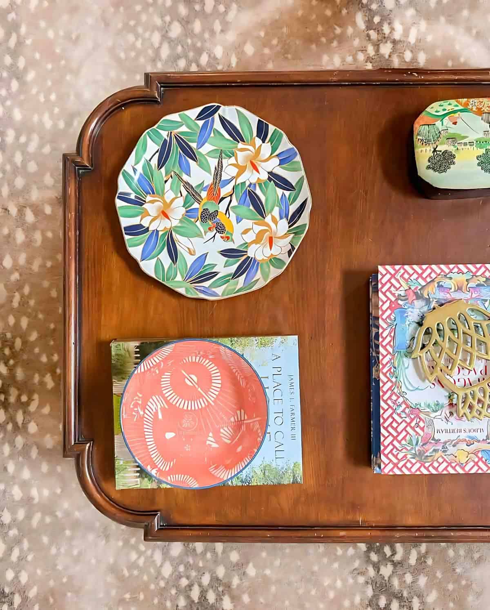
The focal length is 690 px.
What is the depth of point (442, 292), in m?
1.041
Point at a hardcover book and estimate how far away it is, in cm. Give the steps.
Position in the image: (277, 419)
Edge pixels: (114, 412), (299, 410)
Apparent span = sqrt((299 - 114)^2 + (412 - 410)^2) = 185 px
True span: about 28.3 cm
Distance from the camera = focal length * true span / apparent span = 690 * 28.3 / 185 = 105.6 cm
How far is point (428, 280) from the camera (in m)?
1.043
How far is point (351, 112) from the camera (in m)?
1.066
